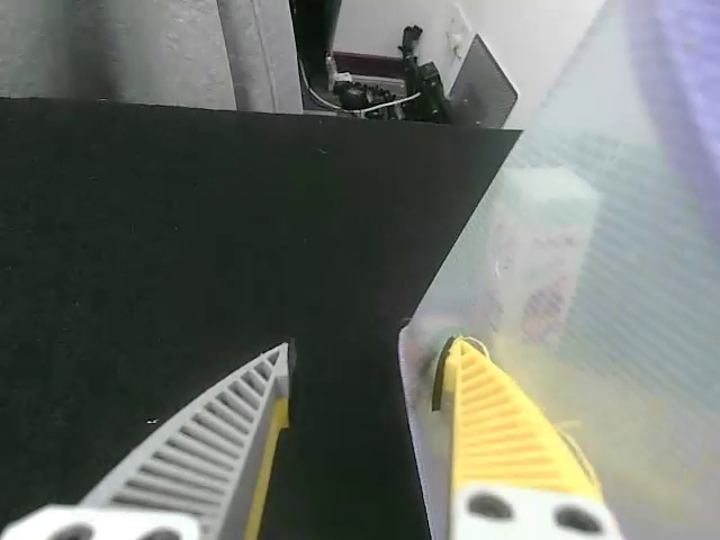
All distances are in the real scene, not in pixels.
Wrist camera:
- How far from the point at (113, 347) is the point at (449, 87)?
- About 132.5 cm.
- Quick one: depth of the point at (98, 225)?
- About 28.1 cm.
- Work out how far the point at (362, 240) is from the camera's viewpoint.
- About 31.2 cm.
